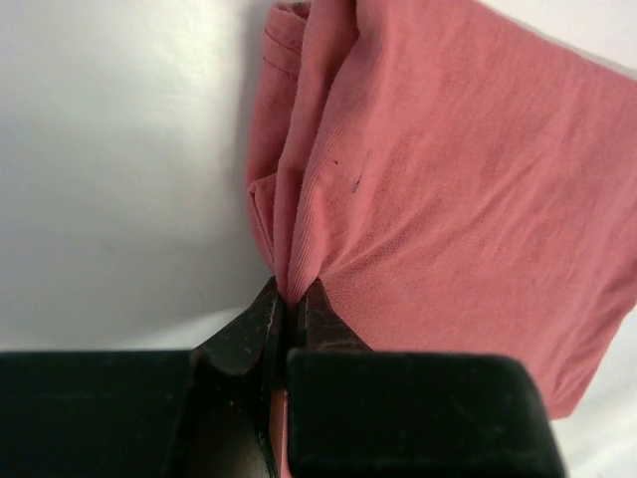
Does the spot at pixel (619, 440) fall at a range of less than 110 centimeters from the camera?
Yep

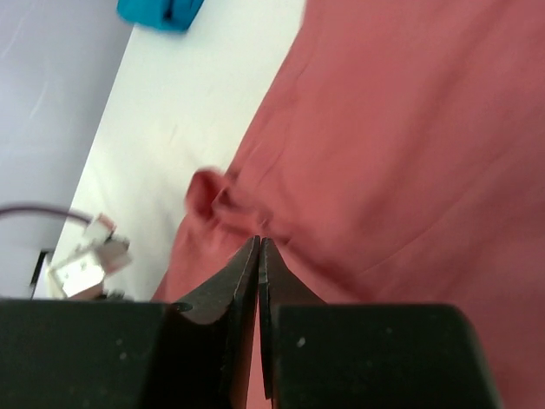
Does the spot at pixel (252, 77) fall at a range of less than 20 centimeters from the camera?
Nope

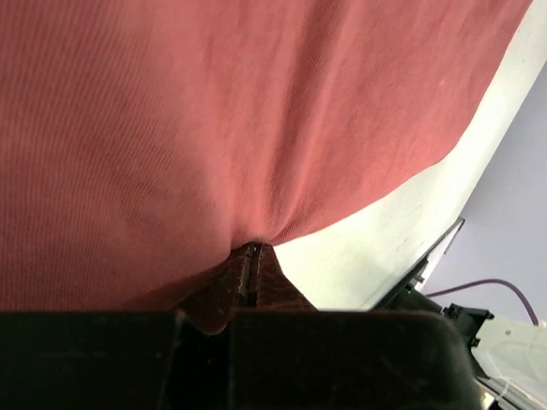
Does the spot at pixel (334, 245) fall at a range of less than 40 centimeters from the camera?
Yep

